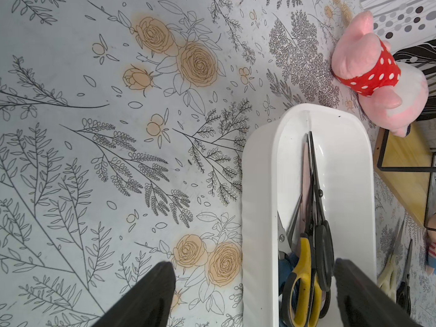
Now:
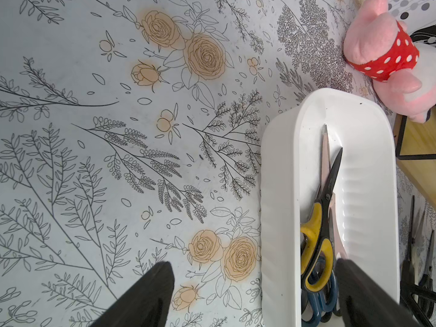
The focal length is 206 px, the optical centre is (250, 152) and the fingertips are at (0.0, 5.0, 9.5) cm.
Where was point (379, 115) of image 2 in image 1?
[359, 129]
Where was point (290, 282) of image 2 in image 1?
[269, 294]
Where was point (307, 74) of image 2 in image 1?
[296, 85]
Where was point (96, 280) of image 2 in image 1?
[77, 283]
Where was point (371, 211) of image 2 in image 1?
[351, 219]
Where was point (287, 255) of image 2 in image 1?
[267, 267]
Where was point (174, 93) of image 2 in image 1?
[166, 99]
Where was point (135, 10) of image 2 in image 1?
[130, 16]
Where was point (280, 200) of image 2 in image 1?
[264, 207]
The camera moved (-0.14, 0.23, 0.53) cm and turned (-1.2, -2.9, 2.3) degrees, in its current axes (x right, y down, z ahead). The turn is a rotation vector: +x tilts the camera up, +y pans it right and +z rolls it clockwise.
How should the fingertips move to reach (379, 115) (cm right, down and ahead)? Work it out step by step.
Same point in image 1: (359, 129)
Lens distortion: small
Without the rotation = (359, 129) rotated by (1.2, 2.9, -2.3) degrees = (372, 119)
Parallax in x = 372 - 379 = -7 px, too small to triangulate
Estimated depth ≈ 22.4 cm
Right of the camera ≈ 14.1 cm
Down from the camera ≈ -3.8 cm
Offset = (right, down, depth) - fingertips = (14.1, -3.8, 22.4) - (0.0, 5.0, 9.5) = (14.1, -8.8, 12.9) cm
If I closed now, would that point be between the fingertips? no
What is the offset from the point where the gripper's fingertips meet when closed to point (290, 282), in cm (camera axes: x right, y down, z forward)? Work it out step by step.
Same point in image 1: (269, 294)
Lens distortion: small
Without the rotation = (269, 294) rotated by (1.2, 2.9, -2.3) degrees = (285, 288)
Parallax in y = 288 - 282 = 6 px, too small to triangulate
Estimated depth ≈ 14.8 cm
Right of the camera ≈ 2.9 cm
Down from the camera ≈ 8.7 cm
Offset = (right, down, depth) - fingertips = (2.9, 8.7, 14.8) - (0.0, 5.0, 9.5) = (2.9, 3.7, 5.3) cm
If I closed now, would that point be between the fingertips? no
